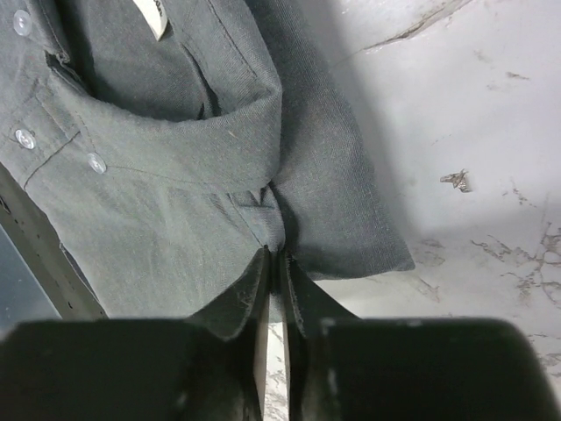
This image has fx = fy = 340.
which farther the point at (402,243) or the point at (493,160):
point at (402,243)
the point at (305,14) depth (inches):
4.9
farther from lens, the point at (531,156) or the point at (373,181):
point at (373,181)
the point at (220,39) camera distance (inches):
4.6
depth reading for the point at (311,127) (inches):
4.9
3D distance between the point at (220,39) and the point at (493,160) (inches):
3.9
direct distance the point at (402,243)–the point at (311,127) (inches):
2.2
